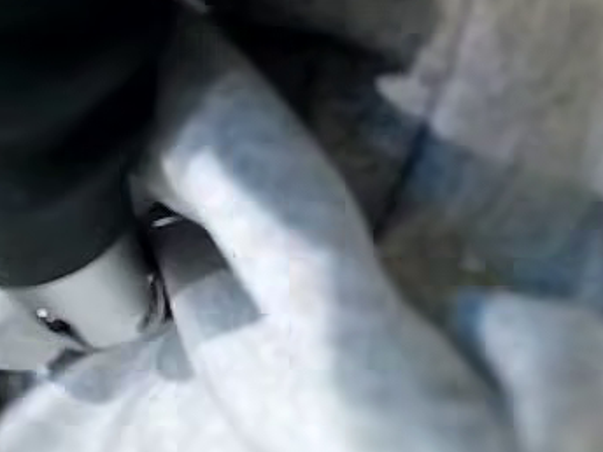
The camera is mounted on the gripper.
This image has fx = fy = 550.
distance from camera to pixel column 121, row 72?
=> Approx. 0.064 m.
I need the actual distance from pixel column 121, row 72 to pixel column 95, row 405, not the on-screen one.
=> Approx. 0.070 m.
Give me the range from the camera to pixel column 386, row 393.
=> Approx. 0.077 m.
Please tell me whether pixel column 260, row 107 or pixel column 95, row 405 is farther from the camera.
=> Pixel column 95, row 405.
I'd like the distance from the camera to pixel column 456, row 367.
=> Approx. 0.082 m.
So how far is pixel column 386, row 393 from pixel column 498, row 375?
=> Approx. 0.022 m.
